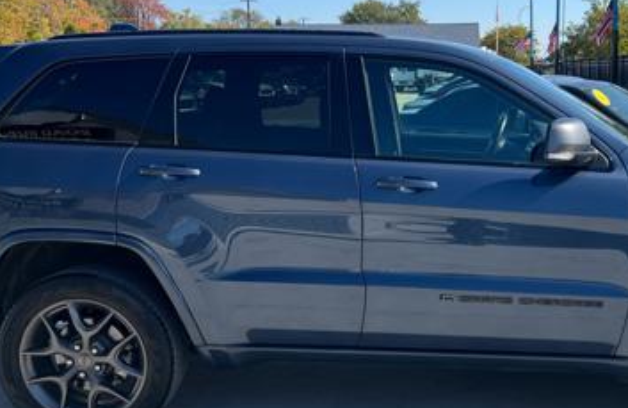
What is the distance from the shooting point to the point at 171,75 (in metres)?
3.89

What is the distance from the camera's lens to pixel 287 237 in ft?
11.9

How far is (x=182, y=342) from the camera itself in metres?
3.90

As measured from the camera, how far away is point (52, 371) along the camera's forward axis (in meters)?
4.00

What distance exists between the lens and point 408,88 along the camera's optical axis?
12.3ft

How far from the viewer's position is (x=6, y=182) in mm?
3854

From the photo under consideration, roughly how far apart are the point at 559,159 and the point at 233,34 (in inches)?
64.3

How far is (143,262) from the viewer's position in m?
3.89

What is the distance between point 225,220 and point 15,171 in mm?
991

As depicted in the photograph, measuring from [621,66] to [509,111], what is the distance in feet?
78.7

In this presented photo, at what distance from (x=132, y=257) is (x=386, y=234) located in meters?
1.23

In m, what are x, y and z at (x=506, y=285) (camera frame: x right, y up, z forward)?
(0.83, -0.35, 3.45)

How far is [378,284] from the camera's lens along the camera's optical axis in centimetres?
356

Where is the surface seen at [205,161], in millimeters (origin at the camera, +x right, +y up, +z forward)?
(-475, 188, 3709)

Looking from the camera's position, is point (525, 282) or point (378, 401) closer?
point (525, 282)

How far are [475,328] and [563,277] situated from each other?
1.46 ft

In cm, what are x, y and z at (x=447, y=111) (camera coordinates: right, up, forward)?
(61, 42, 367)

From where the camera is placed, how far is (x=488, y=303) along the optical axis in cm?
347

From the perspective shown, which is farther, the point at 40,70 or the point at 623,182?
the point at 40,70

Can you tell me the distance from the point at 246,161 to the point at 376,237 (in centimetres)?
67

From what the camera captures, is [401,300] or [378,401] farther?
[378,401]
